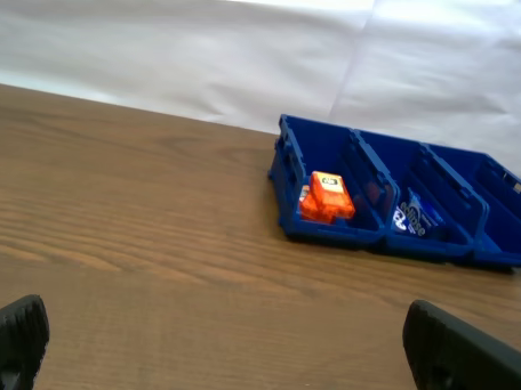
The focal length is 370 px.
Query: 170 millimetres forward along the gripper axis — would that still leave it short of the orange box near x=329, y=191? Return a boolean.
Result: True
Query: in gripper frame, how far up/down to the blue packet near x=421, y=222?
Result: Down 159 millimetres.
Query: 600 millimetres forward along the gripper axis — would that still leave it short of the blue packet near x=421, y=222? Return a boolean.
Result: False
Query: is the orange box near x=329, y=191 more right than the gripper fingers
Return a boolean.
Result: True
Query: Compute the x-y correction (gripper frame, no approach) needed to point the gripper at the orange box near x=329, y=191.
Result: Right 105 millimetres; down 116 millimetres.
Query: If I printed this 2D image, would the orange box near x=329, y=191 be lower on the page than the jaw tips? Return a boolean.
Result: False.
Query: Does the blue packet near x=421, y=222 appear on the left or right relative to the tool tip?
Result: Right.
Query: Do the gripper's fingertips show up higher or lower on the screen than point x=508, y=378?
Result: Higher.
